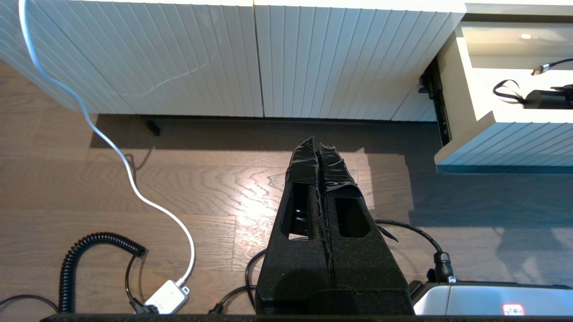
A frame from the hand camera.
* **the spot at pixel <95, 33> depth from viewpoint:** 45.3 cm
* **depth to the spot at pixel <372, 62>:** 52.0 cm
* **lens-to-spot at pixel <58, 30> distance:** 44.6 cm
